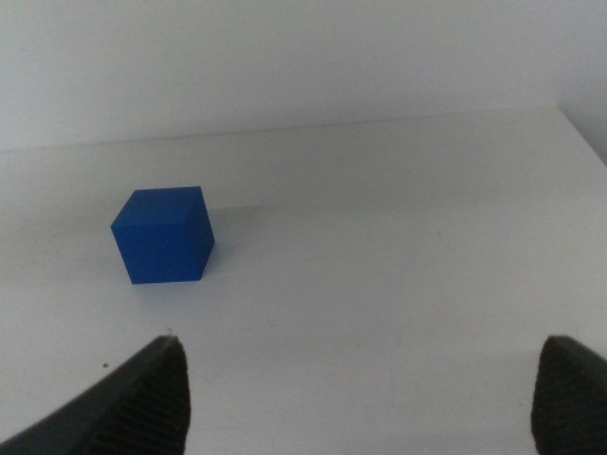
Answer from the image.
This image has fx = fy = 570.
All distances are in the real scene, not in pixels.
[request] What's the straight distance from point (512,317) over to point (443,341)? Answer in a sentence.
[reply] The segment joining point (512,317) and point (443,341) has a length of 4.8 cm.
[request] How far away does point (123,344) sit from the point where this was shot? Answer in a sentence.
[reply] The z-distance from the camera to point (123,344) is 37.1 cm.
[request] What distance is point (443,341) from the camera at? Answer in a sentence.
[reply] The z-distance from the camera to point (443,341) is 33.7 cm.
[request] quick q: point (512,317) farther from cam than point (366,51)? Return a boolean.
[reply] false
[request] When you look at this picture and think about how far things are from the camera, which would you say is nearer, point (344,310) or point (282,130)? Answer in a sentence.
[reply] Checking point (344,310) against point (282,130), the one with less depth is point (344,310).
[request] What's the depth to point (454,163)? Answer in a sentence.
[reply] From where the picture was taken, point (454,163) is about 53.2 cm away.
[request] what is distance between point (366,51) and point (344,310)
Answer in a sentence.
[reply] Between point (366,51) and point (344,310), the distance is 33.4 cm.
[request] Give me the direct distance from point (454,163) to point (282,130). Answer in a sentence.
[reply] The segment joining point (454,163) and point (282,130) has a length of 20.6 cm.
